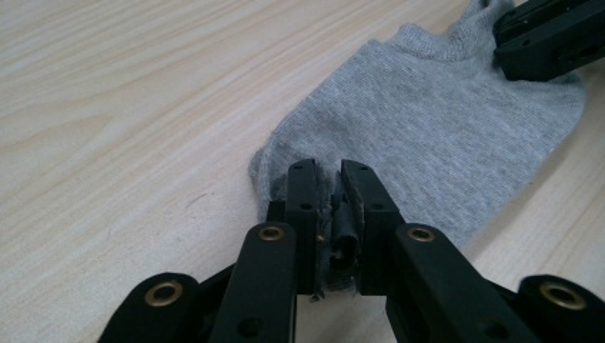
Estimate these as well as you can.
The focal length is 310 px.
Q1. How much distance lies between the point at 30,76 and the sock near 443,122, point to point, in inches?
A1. Straight line: 7.5 inches.

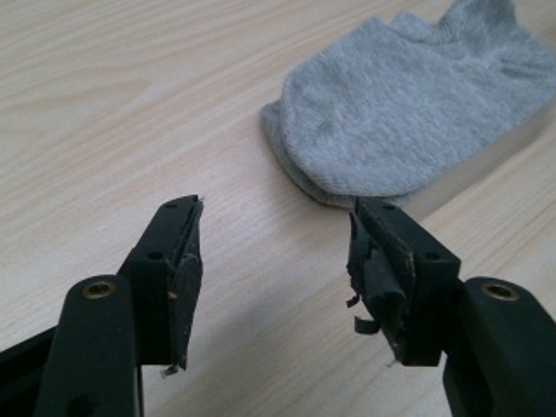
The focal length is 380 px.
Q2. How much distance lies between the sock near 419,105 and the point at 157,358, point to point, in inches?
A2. Straight line: 5.9 inches.

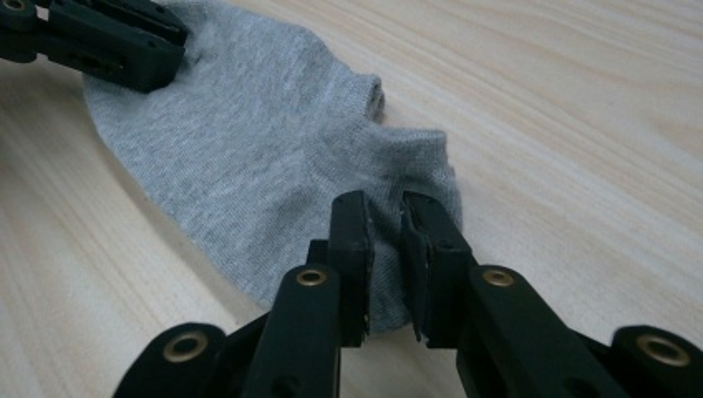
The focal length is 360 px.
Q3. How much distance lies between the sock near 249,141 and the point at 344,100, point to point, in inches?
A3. Straight line: 1.4 inches.

